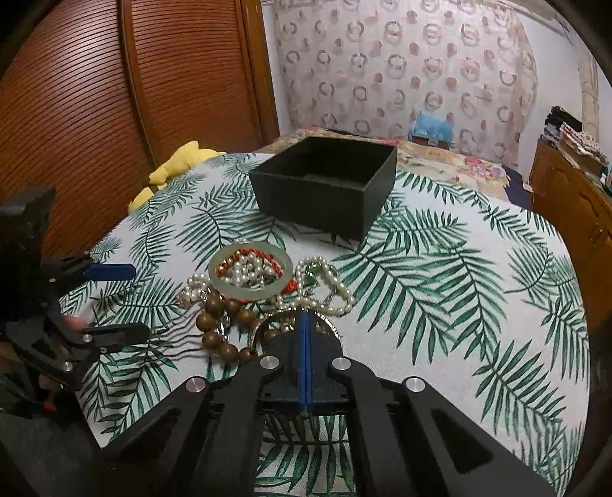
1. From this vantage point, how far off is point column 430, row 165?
38.9 in.
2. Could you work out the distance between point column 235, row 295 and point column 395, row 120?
82.7 in.
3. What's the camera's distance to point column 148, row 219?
12.8 in.
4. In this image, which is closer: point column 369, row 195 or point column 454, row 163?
Point column 369, row 195.
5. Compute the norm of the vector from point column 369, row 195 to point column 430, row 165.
41.6 in.
